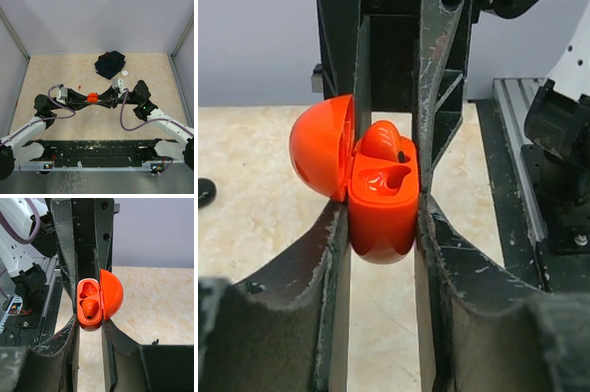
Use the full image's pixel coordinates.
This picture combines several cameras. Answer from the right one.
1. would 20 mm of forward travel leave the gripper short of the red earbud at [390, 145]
No.
